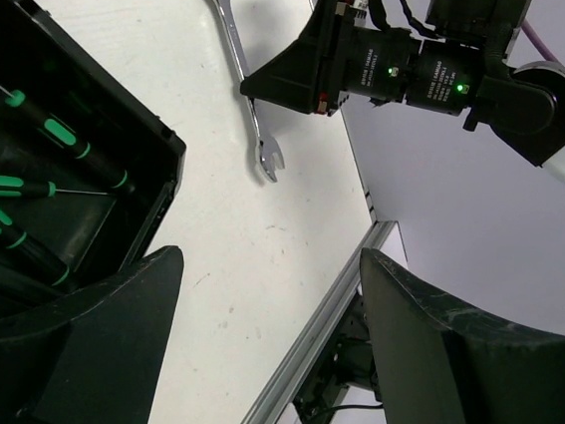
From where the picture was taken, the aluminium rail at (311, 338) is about 49.5 cm away.
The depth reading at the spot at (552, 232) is 58.9 cm.
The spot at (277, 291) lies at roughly 44.8 cm from the camera.
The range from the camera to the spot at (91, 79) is 20.3 cm.
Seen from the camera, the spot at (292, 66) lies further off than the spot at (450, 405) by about 28.9 cm.
